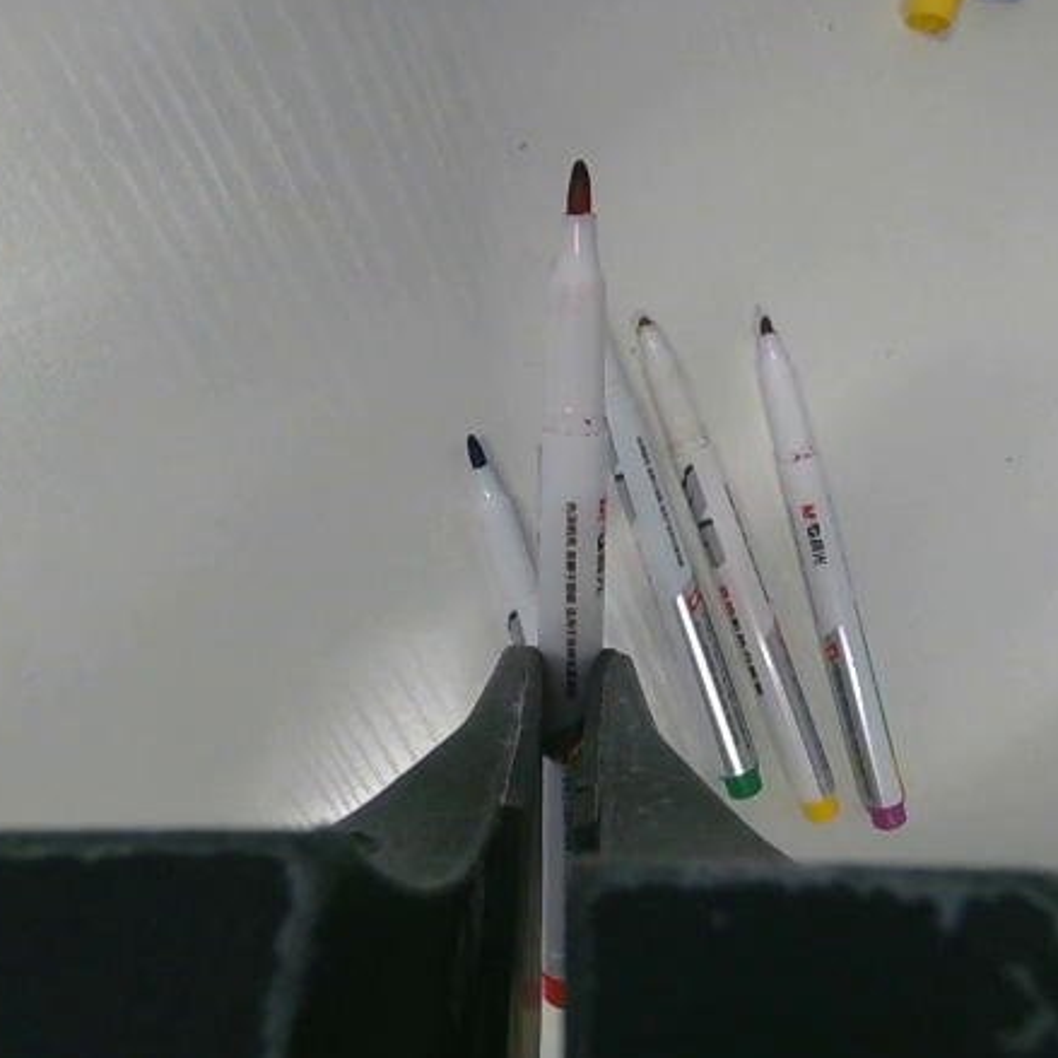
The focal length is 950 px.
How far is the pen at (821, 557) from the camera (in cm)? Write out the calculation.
Physical span ≈ 13.1 cm
Edge pixels: (761, 317), (889, 826)
Apparent span = √((889 − 761)² + (826 − 317)²) = 525 px
Depth = focal length × physical span / apparent span = 950 × 13.1 / 525 = 23.7 cm
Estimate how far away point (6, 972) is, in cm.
3.1
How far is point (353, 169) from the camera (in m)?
0.187
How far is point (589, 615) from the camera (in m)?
0.137
